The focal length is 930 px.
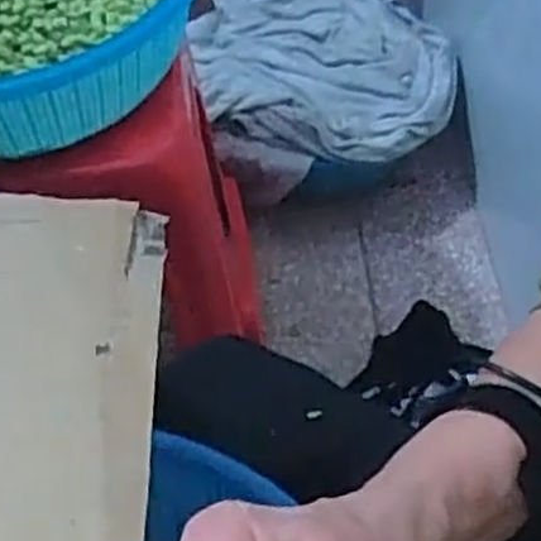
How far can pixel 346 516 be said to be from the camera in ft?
1.05

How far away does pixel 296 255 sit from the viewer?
4.524ft

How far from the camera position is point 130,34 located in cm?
73.5

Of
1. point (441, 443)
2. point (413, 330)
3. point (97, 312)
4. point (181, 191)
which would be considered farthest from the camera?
point (413, 330)

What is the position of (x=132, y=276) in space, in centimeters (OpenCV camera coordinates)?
(-6.5, 0.2, 44.0)

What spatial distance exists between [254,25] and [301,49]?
9.4 centimetres

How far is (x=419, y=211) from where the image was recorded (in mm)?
1403

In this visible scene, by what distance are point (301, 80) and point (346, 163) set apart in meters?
0.14

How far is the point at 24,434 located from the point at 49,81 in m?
0.41

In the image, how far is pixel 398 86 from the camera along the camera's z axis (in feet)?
4.33

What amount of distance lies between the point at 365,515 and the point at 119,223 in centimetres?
20.0

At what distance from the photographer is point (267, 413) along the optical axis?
0.62m

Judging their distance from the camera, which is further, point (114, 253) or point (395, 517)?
point (114, 253)

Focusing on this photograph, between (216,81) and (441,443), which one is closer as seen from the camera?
(441,443)

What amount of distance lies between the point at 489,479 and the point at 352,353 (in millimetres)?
921

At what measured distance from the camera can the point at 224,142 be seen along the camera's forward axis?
4.225ft

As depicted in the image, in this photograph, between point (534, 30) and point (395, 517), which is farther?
point (534, 30)

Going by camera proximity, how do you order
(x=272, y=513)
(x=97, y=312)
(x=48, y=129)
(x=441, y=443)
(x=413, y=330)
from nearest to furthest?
1. (x=272, y=513)
2. (x=441, y=443)
3. (x=97, y=312)
4. (x=48, y=129)
5. (x=413, y=330)

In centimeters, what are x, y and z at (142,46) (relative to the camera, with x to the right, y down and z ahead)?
(-10.6, -18.6, 75.8)

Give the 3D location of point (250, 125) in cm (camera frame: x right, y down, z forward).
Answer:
(-2.7, -20.0, 127.2)

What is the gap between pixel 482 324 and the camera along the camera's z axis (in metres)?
1.29

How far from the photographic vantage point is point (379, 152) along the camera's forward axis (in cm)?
127.0

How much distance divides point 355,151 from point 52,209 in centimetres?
84.3
